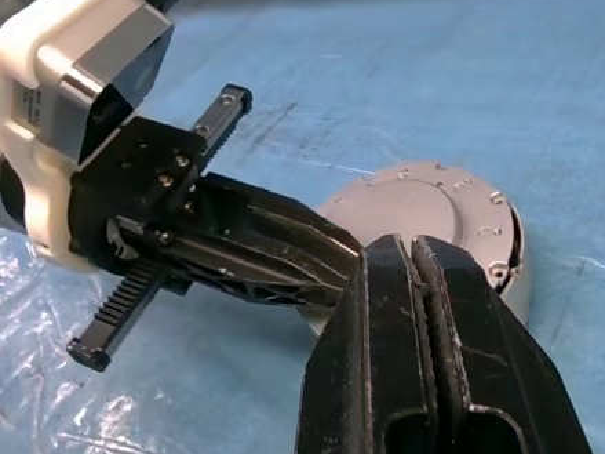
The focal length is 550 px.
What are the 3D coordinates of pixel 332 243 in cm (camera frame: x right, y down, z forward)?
(1.0, 0.5, 18.2)

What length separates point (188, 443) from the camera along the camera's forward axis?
0.23 meters

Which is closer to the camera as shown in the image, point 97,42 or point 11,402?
point 97,42

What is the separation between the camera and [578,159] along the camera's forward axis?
0.828ft

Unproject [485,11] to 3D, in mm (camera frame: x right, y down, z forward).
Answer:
(138, -161, 392)

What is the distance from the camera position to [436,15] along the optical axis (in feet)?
1.37

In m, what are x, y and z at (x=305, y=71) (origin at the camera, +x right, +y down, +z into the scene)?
(0.003, -0.126, 0.437)

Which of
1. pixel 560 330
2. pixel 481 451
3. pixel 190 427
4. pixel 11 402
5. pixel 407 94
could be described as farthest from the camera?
pixel 407 94

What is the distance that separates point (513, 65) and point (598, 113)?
0.08 m

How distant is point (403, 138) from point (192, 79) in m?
0.27

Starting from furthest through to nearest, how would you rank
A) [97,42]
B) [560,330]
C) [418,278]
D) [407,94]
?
[407,94] > [560,330] > [97,42] > [418,278]

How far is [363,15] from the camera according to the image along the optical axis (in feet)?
1.55

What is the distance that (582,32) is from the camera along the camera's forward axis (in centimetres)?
32.4

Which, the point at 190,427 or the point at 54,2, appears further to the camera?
the point at 190,427

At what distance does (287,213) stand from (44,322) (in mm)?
208

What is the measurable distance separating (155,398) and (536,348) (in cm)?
21.8

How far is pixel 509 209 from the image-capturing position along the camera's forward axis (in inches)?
7.95

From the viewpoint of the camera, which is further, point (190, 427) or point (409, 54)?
point (409, 54)

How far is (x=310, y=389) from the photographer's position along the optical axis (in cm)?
6.7

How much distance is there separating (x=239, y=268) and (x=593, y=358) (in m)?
0.13

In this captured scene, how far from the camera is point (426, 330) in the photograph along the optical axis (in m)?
0.07

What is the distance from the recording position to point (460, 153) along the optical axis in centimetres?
28.9
